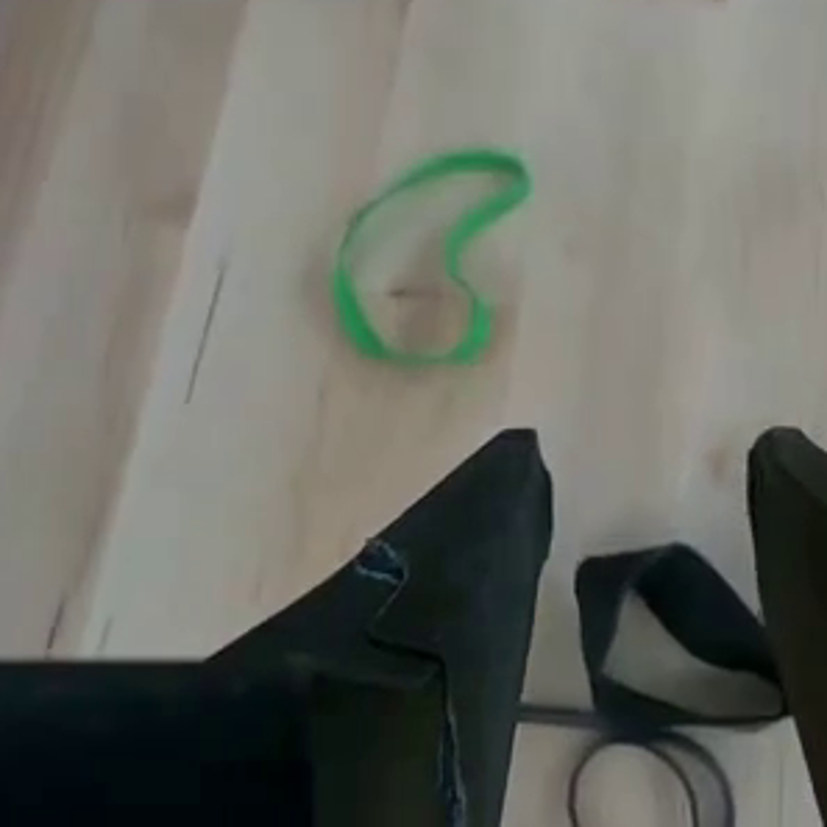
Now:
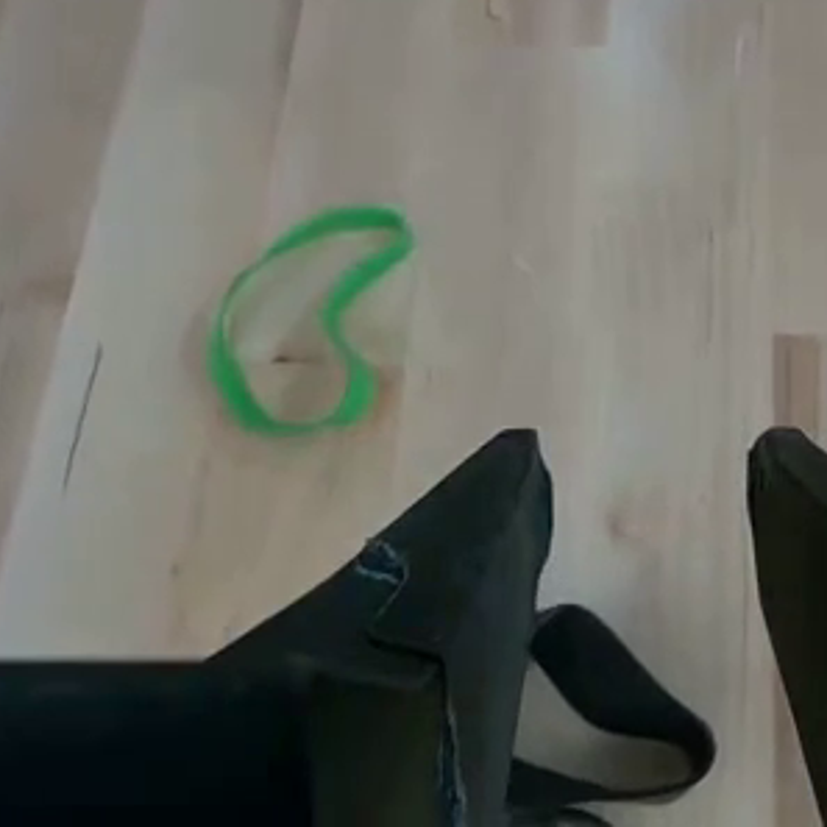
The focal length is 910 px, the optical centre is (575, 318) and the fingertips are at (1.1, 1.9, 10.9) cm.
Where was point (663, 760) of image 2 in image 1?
[754, 692]
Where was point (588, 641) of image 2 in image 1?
[690, 577]
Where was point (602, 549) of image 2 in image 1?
[704, 488]
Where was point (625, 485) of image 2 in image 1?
[726, 431]
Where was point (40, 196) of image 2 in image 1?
[163, 115]
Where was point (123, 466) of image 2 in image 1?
[247, 381]
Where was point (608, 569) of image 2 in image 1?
[711, 507]
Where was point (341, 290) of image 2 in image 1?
[460, 230]
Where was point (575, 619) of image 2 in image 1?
[679, 557]
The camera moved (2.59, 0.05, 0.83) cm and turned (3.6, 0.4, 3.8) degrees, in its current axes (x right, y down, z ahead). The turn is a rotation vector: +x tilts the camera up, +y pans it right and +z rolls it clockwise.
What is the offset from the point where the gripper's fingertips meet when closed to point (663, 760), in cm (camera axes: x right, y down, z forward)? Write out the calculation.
Match in image 1: (754, 692)
Lens distortion: small
Without the rotation = (754, 692) rotated by (-3.6, -0.4, -3.8) degrees = (779, 747)
Parallax in x = 779 - 663 = 116 px
Pixels from centre = 779 - 575 = 204 px
Depth = (focal length × move right - pixels from centre × move ahead) / parallax = (910 × 2.59 - 204 × 0.83) / 116 = (2356.9 - 169.32) / 116 = 2187.58 / 116 = 18.9 cm
Right of the camera = (x - centre x) × depth / focal length = (663 - 575) × 18.9 / 910 = 1.8 cm
Down from the camera = (y - centre y) × depth / focal length = (760 - 318) × 18.9 / 910 = 9.2 cm
From the fingertips = (right, down, depth) - fingertips = (1.8, 9.2, 18.9) - (1.1, 1.9, 10.9) = (0.7, 7.3, 8.0) cm
Between the fingers? no
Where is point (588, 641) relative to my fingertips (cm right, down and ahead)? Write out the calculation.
Match in image 1: (690, 577)
Lens distortion: small
Without the rotation = (690, 577) rotated by (-3.6, -0.4, -3.8) degrees = (705, 631)
Parallax in x = 705 - 588 = 117 px
Pixels from centre = 705 - 575 = 130 px
Depth = (focal length × move right - pixels from centre × move ahead) / parallax = (910 × 2.59 - 130 × 0.83) / 117 = (2356.9 - 107.9) / 117 = 2249 / 117 = 19.2 cm
Right of the camera = (x - centre x) × depth / focal length = (588 - 575) × 19.2 / 910 = 0.3 cm
Down from the camera = (y - centre y) × depth / focal length = (641 - 318) × 19.2 / 910 = 6.8 cm
From the fingertips = (right, down, depth) - fingertips = (0.3, 6.8, 19.2) - (1.1, 1.9, 10.9) = (-0.8, 4.9, 8.3) cm
Between the fingers? no
